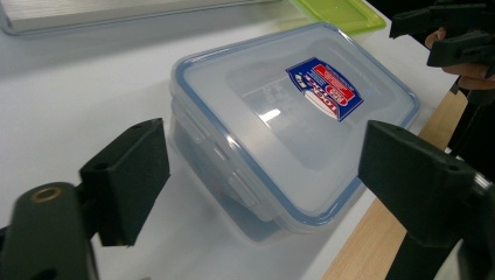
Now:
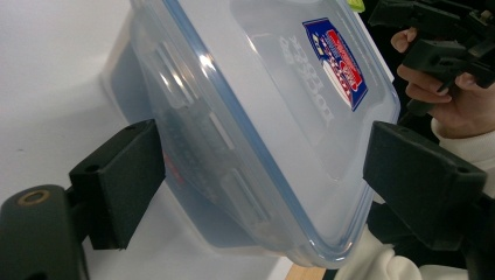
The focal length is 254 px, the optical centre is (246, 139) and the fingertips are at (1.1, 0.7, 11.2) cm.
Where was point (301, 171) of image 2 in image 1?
[283, 168]
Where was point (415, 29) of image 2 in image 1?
[443, 28]
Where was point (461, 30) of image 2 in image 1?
[491, 15]
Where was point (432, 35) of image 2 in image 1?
[462, 28]
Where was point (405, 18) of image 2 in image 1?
[427, 22]
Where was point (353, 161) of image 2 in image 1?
[337, 157]
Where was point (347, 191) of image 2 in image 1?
[329, 179]
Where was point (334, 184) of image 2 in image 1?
[315, 175]
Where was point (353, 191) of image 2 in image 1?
[336, 178]
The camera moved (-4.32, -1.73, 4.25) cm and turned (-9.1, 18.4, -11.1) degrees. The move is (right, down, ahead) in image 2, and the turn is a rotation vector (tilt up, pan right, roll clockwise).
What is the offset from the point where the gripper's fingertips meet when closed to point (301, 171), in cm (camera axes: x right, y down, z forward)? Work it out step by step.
Match in image 1: (283, 168)
Lens distortion: small
Corrected for the turn = (283, 168) rotated by (9.1, -18.4, 11.1) degrees = (199, 126)
Parallax in x = 199 - 301 = -102 px
Pixels from centre = 199 - 246 = -47 px
Depth = (focal length * move right - pixels from centre * move ahead) / parallax = (254 * (-4.32) - (-47) * 4.25) / (-102) = (-1097.28 - (-199.75)) / (-102) = -897.53 / (-102) = 8.8 cm
Right of the camera = (x - centre x) * depth / focal length = (301 - 246) * 8.8 / 254 = 1.9 cm
Down from the camera = (y - centre y) * depth / focal length = (171 - 139) * 8.8 / 254 = 1.1 cm
From the fingertips = (right, down, depth) - fingertips = (1.9, 1.1, 8.8) - (1.1, 0.7, 11.2) = (0.8, 0.4, -2.4) cm
Would the fingertips close on that exact spot? yes
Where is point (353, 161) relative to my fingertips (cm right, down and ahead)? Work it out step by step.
Match in image 1: (337, 157)
Lens distortion: small
Corrected for the turn = (337, 157) rotated by (9.1, -18.4, 11.1) degrees = (251, 125)
Parallax in x = 251 - 353 = -102 px
Pixels from centre = 251 - 246 = 5 px
Depth = (focal length * move right - pixels from centre * move ahead) / parallax = (254 * (-4.32) - 5 * 4.25) / (-102) = (-1097.28 - 21.25) / (-102) = -1118.53 / (-102) = 11.0 cm
Right of the camera = (x - centre x) * depth / focal length = (353 - 246) * 11.0 / 254 = 4.6 cm
Down from the camera = (y - centre y) * depth / focal length = (161 - 139) * 11.0 / 254 = 1.0 cm
From the fingertips = (right, down, depth) - fingertips = (4.6, 1.0, 11.0) - (1.1, 0.7, 11.2) = (3.5, 0.3, -0.2) cm
Would the fingertips close on that exact spot? maybe
